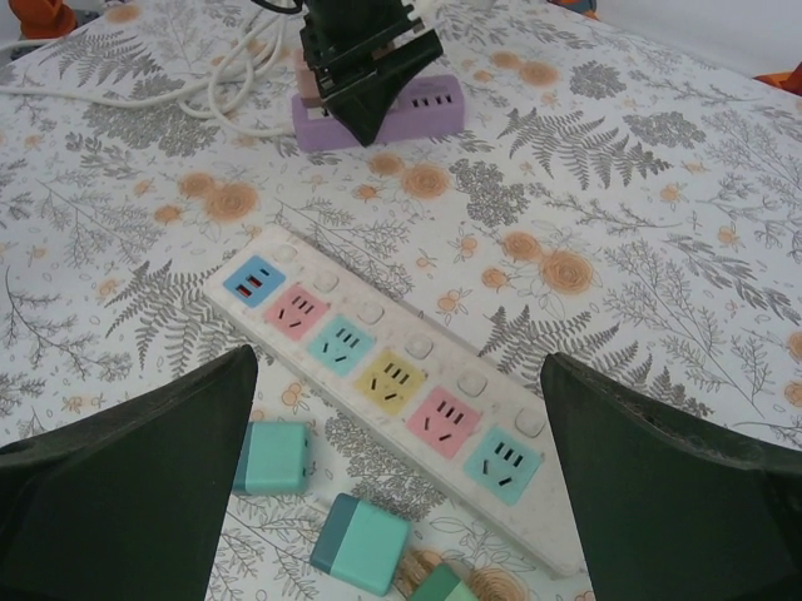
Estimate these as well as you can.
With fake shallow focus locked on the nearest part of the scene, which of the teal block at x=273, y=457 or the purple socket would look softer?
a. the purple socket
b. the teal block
a
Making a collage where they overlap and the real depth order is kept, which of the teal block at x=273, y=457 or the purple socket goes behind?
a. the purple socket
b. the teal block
a
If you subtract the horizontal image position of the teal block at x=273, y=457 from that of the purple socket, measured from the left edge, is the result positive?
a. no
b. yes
b
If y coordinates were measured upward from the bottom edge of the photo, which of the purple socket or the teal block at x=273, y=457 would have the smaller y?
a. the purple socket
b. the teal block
b
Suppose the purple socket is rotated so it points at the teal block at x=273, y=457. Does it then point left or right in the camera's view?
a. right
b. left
b
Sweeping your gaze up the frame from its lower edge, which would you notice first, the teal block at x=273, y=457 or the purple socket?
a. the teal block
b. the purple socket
a
